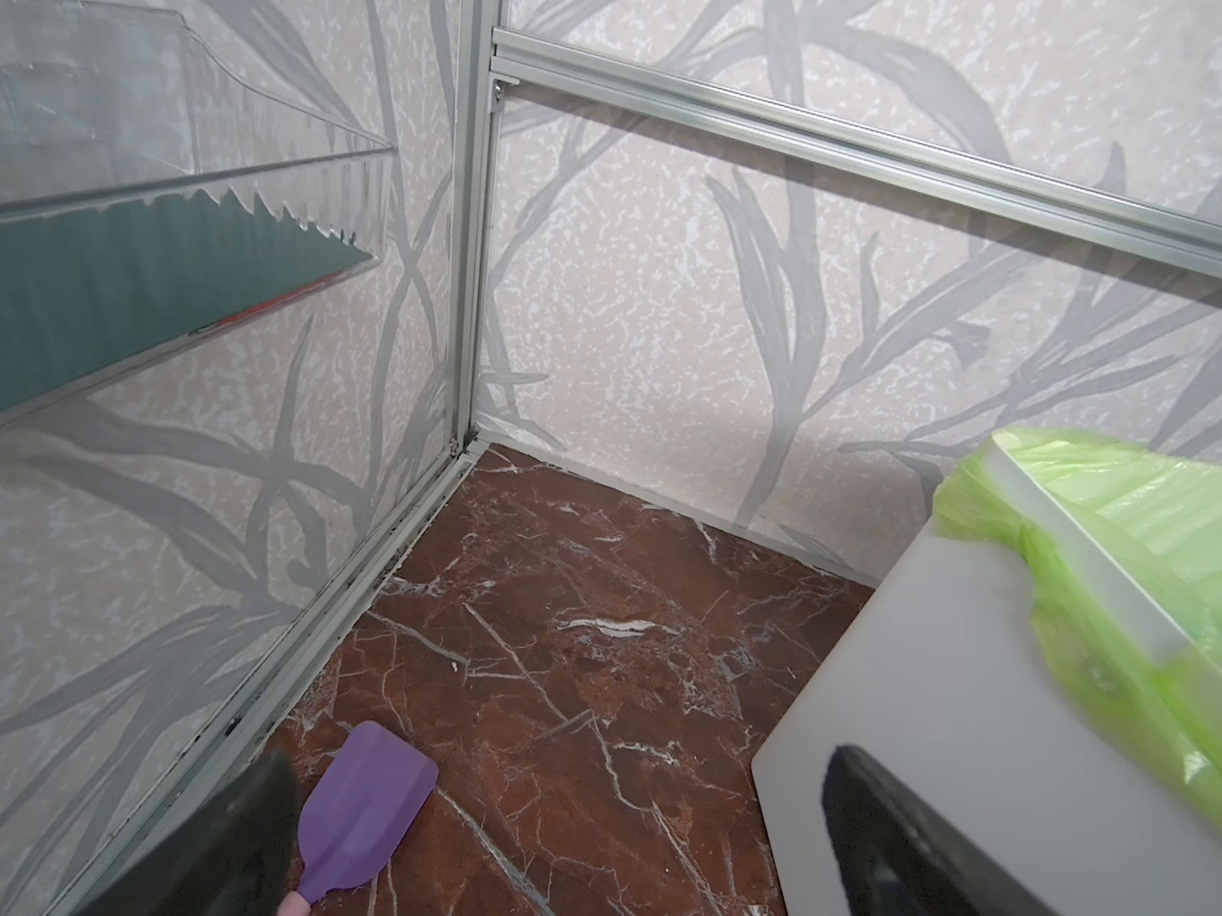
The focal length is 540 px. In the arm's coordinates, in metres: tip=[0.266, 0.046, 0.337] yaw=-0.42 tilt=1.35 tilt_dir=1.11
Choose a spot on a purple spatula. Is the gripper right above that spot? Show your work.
Purple spatula: pixel (375, 785)
Going straight down, the gripper lands: below the image
Gap right in the image ≈ -0.068 m
Gap up in the image ≈ 0.123 m
Image right, in the arm's axes = (cos(yaw), sin(yaw)) = (cos(-0.42), sin(-0.42)) = (0.913, -0.408)
Image up, in the arm's axes = (-sin(yaw), cos(yaw)) = (0.408, 0.913)
Move = gap right × image right + gap up × image up = -0.068 × (0.913, -0.408) + 0.123 × (0.408, 0.913) = (-0.012, 0.140) m
Goal = tip + move = (0.266, 0.046) + (-0.012, 0.140) = (0.254, 0.186) m
Length of the move = √((-0.012)² + 0.140²) = 0.141 m
Lined up (within 0.02 m)? 0.141 ≥ 0.02, so no
